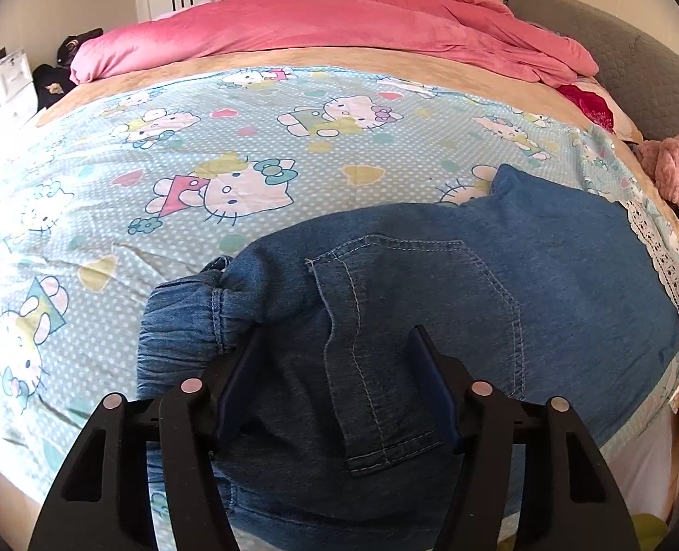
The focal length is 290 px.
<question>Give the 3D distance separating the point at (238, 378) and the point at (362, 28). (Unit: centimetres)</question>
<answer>approx 73.5cm</answer>
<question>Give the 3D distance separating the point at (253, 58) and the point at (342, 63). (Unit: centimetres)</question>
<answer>approx 17.6cm</answer>
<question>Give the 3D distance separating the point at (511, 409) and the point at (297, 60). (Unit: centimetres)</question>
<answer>approx 55.6cm</answer>
